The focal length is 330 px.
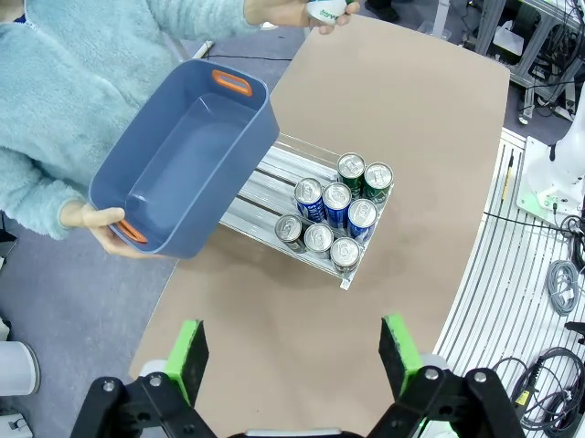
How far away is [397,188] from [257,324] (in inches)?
16.75

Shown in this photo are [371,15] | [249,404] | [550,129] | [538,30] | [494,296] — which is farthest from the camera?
[371,15]

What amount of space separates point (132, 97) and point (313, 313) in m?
0.577

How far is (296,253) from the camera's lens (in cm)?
67.4

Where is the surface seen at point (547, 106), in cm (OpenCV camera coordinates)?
(163.8, -74.4, 157.6)

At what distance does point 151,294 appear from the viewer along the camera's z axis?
5.418ft

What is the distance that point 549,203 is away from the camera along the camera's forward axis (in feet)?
2.397

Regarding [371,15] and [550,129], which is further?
[371,15]

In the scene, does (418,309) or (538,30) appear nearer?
(418,309)

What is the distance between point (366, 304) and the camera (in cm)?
65.2

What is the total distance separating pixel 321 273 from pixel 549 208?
68.6 cm

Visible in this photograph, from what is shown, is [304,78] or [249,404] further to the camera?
[304,78]

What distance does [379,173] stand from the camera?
57.4cm

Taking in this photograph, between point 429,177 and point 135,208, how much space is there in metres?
0.621

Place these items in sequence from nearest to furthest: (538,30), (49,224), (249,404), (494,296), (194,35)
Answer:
(49,224), (194,35), (249,404), (494,296), (538,30)

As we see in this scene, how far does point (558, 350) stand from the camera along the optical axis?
25.16 inches

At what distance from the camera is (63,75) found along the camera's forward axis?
1.424 ft

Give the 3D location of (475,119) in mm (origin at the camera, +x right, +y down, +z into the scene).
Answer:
(461, -260, 720)

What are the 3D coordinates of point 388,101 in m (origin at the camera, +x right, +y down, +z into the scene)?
(0.238, -0.301, 0.767)

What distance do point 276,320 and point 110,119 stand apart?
0.533m

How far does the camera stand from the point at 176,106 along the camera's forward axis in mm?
580

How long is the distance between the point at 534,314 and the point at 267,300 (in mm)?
708

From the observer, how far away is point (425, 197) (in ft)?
2.267
